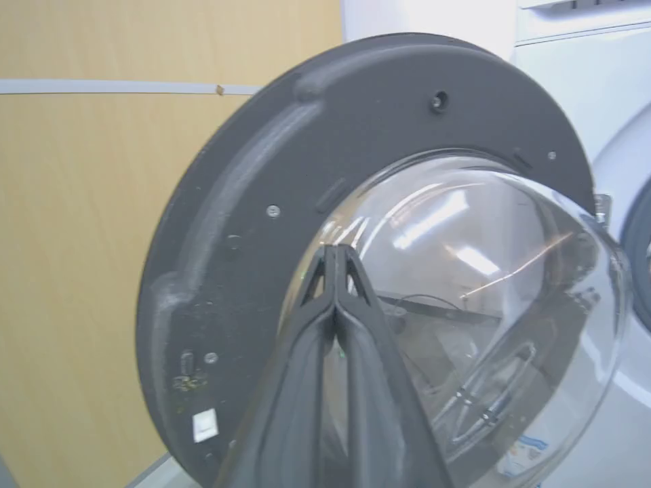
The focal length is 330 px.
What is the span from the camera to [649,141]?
0.340 meters

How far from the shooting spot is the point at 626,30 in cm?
31.6

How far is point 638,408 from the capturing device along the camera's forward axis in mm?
423

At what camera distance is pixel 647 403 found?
415 mm

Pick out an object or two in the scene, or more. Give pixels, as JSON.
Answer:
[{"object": "wood-panel wall", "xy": [47, 238]}]

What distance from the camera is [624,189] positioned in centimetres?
37.0

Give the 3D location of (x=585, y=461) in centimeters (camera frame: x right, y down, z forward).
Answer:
(41.3, 34.9, 49.3)

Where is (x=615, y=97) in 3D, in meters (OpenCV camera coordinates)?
(0.326, -0.165, 0.339)

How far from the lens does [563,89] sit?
0.364 m

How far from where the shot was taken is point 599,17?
327mm

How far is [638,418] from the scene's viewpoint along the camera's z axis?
1.402 feet
